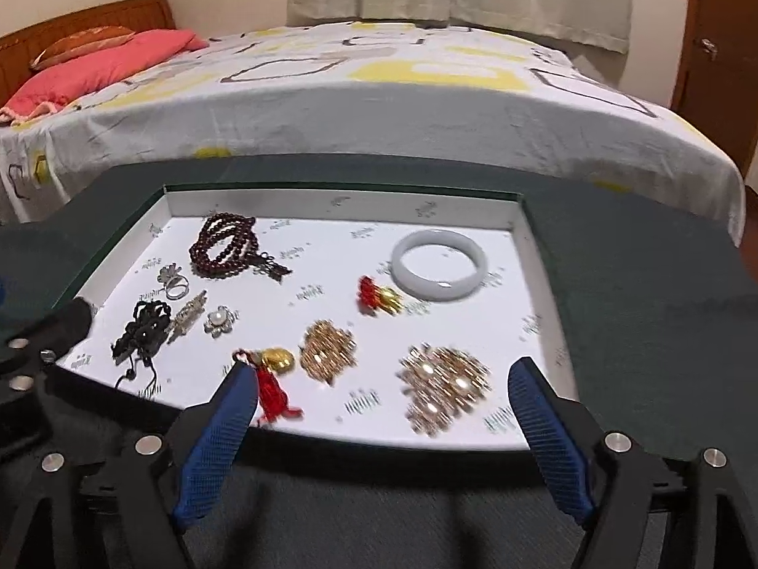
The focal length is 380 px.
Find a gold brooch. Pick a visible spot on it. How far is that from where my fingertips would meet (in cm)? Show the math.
Where the fingertips would meet: at (386, 372), depth ~ 12.9 cm
Gold brooch: at (445, 379), depth ~ 18.9 cm
Ahead = object depth - fingertip depth = 18.9 - 12.9 = 6.0 cm
Right of the fingertips ~ 3.1 cm
Down from the fingertips ~ 2.1 cm
Straight-line distance = sqrt(ahead**2 + right**2 + down**2) = sqrt(6.0**2 + 3.1**2 + 2.1**2) = 7.1 cm
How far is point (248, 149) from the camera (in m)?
0.499
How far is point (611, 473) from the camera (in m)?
0.062
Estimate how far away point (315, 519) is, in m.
0.140
